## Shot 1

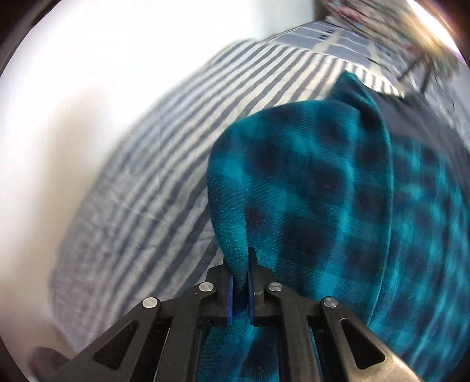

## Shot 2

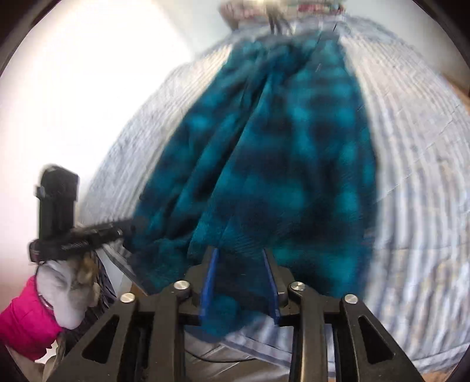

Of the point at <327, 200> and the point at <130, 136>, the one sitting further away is the point at <130, 136>.
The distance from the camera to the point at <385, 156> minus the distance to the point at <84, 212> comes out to -0.234 meters.
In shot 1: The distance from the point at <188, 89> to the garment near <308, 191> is 0.278 meters.
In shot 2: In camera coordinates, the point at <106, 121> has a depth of 0.489 meters.
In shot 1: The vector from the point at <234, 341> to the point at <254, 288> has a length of 0.067 meters.
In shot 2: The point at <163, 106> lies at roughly 0.453 meters from the camera.
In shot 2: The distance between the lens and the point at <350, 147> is 0.122 meters.
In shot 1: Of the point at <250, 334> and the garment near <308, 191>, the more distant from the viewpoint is the garment near <308, 191>.
